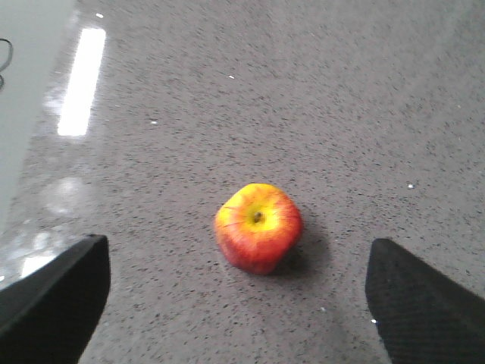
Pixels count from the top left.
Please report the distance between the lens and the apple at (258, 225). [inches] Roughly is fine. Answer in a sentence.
The z-distance from the camera to the apple at (258, 225) is 11 inches.

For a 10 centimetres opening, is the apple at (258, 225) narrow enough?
Yes

